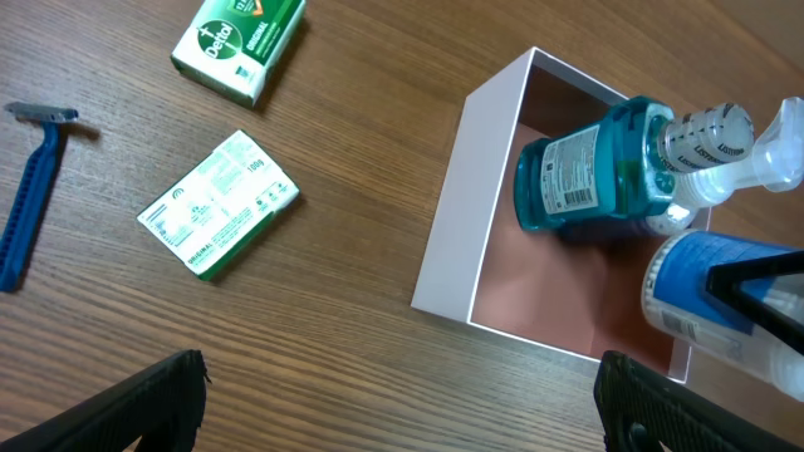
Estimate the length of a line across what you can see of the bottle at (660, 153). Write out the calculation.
True span ≈ 17.0 cm
Opposite edges: (515, 173), (752, 142)
Span in pixels = sqrt((752 - 515)^2 + (173 - 142)^2) = 239 px
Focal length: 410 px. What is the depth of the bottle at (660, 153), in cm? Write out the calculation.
Depth = focal length * true span / span in pixels = 410 * 17.0 / 239 = 29.2 cm
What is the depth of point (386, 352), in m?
0.31
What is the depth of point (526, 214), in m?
0.35
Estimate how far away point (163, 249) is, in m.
0.27
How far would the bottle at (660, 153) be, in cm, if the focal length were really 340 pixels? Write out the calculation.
Depth = focal length * true span / span in pixels = 340 * 17.0 / 239 = 24.2 cm
